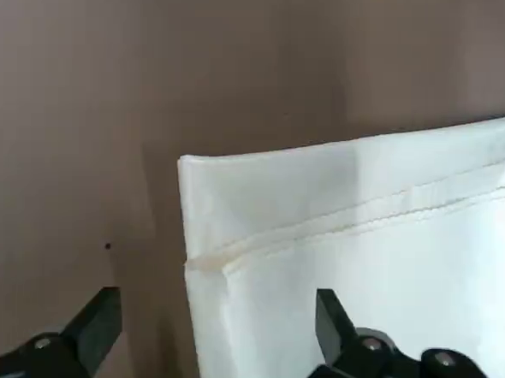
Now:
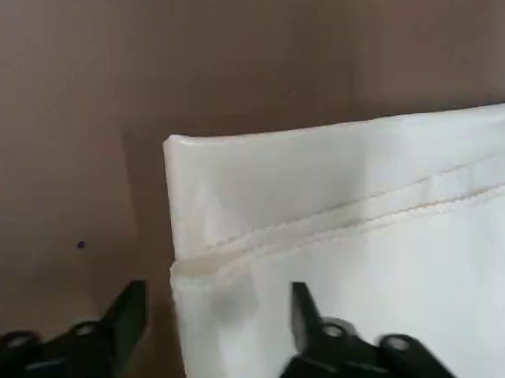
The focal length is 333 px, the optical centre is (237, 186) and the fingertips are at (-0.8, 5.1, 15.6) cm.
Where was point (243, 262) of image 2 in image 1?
[246, 260]
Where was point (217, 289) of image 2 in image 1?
[223, 282]
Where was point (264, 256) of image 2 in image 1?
[265, 255]
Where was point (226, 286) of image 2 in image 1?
[231, 280]
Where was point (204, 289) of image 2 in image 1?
[213, 282]
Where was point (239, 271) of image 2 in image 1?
[242, 267]
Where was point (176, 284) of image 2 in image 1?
[189, 277]
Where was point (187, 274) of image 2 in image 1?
[198, 269]
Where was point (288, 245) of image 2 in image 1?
[283, 246]
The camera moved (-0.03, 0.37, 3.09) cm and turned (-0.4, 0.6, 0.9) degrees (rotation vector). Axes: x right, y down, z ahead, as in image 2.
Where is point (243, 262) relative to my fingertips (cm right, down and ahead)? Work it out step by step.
Match in image 1: (246, 260)
Lens distortion: small
With the camera's turn undone = (246, 260) rotated by (0.4, -0.6, -0.9) degrees = (244, 257)
Disparity in y = 257 − 262 = -5 px, too small to triangulate
Depth ≈ 17.3 cm
Right of the camera = (x − centre x) × depth / focal length = (243 − 237) × 17.3 / 333 = 0.3 cm
Down from the camera = (y − centre y) × depth / focal length = (262 − 186) × 17.3 / 333 = 3.9 cm
From the fingertips = (right, down, depth) − fingertips = (0.3, 3.9, 17.3) − (-0.8, 5.1, 15.6) = (1.1, -1.2, 1.7) cm
Between the fingers? no
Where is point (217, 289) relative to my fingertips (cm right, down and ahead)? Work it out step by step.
Match in image 1: (223, 282)
Lens distortion: small
With the camera's turn undone = (223, 282) rotated by (0.4, -0.6, -0.9) degrees = (221, 280)
Disparity in y = 280 − 289 = -9 px, too small to triangulate
Depth ≈ 16.7 cm
Right of the camera = (x − centre x) × depth / focal length = (217 − 237) × 16.7 / 333 = -1.0 cm
Down from the camera = (y − centre y) × depth / focal length = (289 − 186) × 16.7 / 333 = 5.2 cm
From the fingertips = (right, down, depth) − fingertips = (-1.0, 5.2, 16.7) − (-0.8, 5.1, 15.6) = (-0.2, 0.1, 1.1) cm
Between the fingers? maybe
